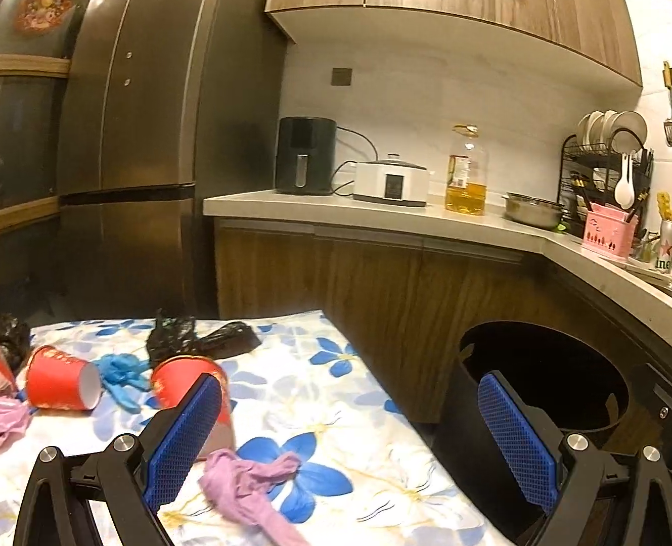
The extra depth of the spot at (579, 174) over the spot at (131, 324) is 57.1 cm.
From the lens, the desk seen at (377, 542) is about 16.2 cm away.
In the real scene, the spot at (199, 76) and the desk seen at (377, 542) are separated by 100.7 cm, point to point.
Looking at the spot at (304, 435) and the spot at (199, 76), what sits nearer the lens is the spot at (304, 435).
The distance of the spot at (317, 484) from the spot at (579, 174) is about 148.0 cm.
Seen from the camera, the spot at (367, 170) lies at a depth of 102.7 cm.
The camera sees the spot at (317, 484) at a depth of 21.7 cm.
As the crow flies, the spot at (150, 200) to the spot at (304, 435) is 79.4 cm.
